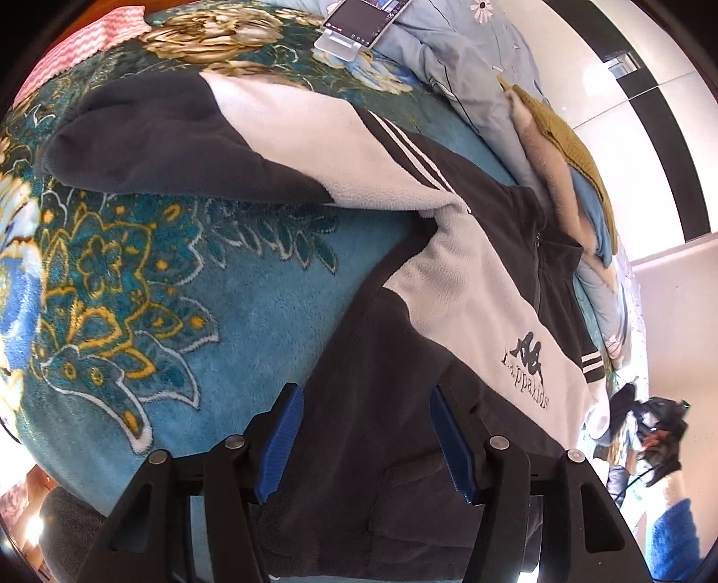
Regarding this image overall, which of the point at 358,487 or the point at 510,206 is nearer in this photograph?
the point at 358,487

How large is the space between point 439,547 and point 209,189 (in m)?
0.301

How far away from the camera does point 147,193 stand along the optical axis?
0.390 ft

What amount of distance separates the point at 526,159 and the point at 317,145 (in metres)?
0.357

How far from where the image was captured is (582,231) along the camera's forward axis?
0.333 metres

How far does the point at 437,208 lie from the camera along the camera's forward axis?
18.3cm

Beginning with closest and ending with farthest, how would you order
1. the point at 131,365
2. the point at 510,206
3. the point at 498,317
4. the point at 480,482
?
1. the point at 480,482
2. the point at 131,365
3. the point at 498,317
4. the point at 510,206

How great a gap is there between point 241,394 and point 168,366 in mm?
44

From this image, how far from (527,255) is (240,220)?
0.323 m

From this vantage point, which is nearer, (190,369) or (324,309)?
(190,369)

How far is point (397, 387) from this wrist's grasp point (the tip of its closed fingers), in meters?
0.046

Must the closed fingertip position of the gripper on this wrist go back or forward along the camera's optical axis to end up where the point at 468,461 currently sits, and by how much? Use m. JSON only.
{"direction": "back", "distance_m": 0.062}

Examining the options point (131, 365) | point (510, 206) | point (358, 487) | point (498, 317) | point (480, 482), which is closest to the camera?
point (480, 482)

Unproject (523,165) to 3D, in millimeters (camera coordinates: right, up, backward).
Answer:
(257, 239, -338)

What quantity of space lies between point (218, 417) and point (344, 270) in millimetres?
123

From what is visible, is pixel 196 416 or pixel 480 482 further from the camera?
pixel 196 416

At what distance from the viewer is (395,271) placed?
0.625 feet

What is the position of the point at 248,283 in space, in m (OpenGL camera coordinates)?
(-0.067, 0.019, -0.152)

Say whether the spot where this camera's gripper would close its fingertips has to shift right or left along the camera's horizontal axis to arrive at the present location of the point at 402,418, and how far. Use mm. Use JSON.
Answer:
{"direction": "right", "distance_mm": 26}

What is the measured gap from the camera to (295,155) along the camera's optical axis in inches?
6.61

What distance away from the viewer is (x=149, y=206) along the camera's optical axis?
127 mm

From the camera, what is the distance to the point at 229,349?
0.140m

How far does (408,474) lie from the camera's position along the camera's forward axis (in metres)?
0.159

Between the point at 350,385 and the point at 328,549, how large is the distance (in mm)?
108

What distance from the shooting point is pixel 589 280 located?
407 mm

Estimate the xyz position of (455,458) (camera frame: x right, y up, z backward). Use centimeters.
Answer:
(3.0, -4.6, -7.7)

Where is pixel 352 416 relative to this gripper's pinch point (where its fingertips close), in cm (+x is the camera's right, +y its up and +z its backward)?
(-0.6, -2.3, -2.0)
